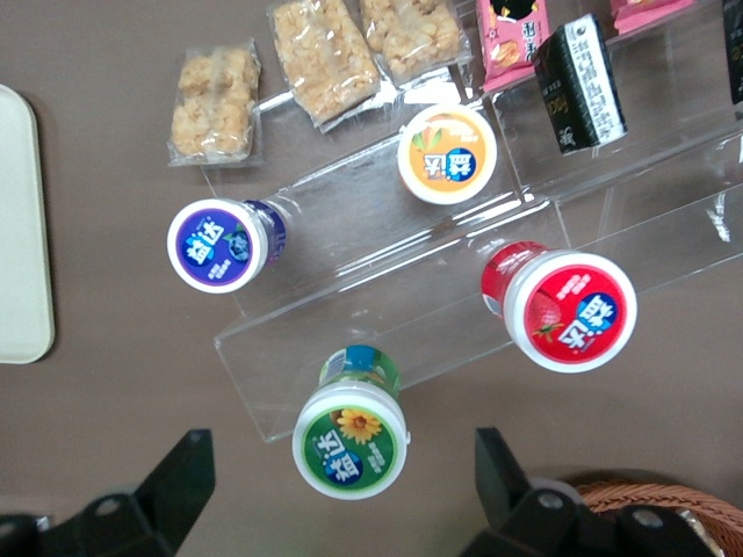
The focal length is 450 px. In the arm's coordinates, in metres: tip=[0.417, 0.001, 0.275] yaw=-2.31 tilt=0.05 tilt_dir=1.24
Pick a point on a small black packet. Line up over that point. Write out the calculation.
Small black packet: at (571, 60)
Where the gripper would land: (372, 330)
Error right in the image ≈ 0.123 m
Error up in the image ≈ 0.162 m
Image right, in the arm's axes = (cos(yaw), sin(yaw)) = (cos(-2.31), sin(-2.31)) = (-0.674, -0.739)
Image up, in the arm's axes = (-sin(yaw), cos(yaw)) = (0.739, -0.674)
Move = error right × image right + error up × image up = 0.123 × (-0.674, -0.739) + 0.162 × (0.739, -0.674) = (0.037, -0.200) m
Target = tip + move = (0.417, 0.001) + (0.037, -0.200) = (0.454, -0.199) m
Distance to move = √(0.037² + (-0.200)²) = 0.203 m
Lined up already (within 0.02 m)? 0.203 ≥ 0.02, so no
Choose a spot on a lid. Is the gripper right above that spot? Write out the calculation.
Lid: at (447, 151)
Where the gripper would land: (372, 330)
Error right in the image ≈ 0.045 m
Error up in the image ≈ 0.108 m
Image right, in the arm's axes = (cos(yaw), sin(yaw)) = (cos(-2.31), sin(-2.31)) = (-0.674, -0.739)
Image up, in the arm's axes = (-sin(yaw), cos(yaw)) = (0.739, -0.674)
Move = error right × image right + error up × image up = 0.045 × (-0.674, -0.739) + 0.108 × (0.739, -0.674) = (0.049, -0.106) m
Target = tip + move = (0.417, 0.001) + (0.049, -0.106) = (0.466, -0.105) m
Distance to move = √(0.049² + (-0.106)²) = 0.117 m
Lined up (within 0.02 m)? 0.117 ≥ 0.02, so no
